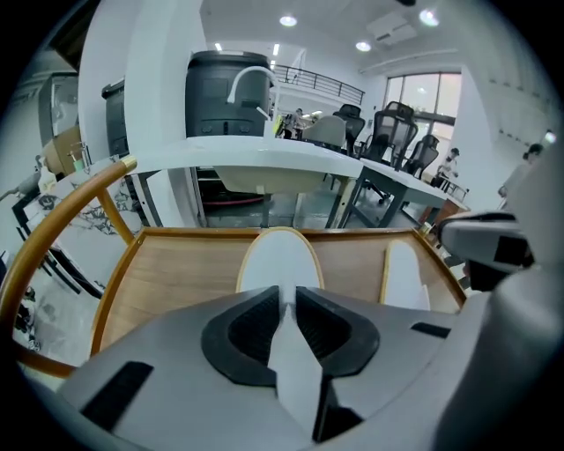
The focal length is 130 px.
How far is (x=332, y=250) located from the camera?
0.721 ft

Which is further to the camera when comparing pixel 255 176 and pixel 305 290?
pixel 255 176

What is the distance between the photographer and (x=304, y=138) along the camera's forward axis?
1.226 m

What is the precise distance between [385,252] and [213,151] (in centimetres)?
43.2

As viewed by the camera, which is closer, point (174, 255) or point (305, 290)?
point (305, 290)

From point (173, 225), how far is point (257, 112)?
2.728ft

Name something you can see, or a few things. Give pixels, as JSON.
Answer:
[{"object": "faucet", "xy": [257, 70]}]

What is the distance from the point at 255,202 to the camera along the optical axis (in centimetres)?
105.4

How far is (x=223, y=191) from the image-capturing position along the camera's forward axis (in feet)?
2.862

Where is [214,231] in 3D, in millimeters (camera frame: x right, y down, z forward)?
(-116, 11, 204)

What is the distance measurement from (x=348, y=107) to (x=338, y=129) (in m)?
0.796

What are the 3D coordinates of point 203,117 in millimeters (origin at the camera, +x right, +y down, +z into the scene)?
(-471, -618, 571)

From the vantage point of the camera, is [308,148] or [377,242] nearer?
[377,242]

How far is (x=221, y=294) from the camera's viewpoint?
14.5cm

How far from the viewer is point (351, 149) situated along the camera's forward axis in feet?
5.665

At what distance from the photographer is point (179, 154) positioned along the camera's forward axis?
24.3 centimetres

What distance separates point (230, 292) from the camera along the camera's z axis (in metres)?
0.149

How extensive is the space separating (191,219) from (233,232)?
2.414 feet
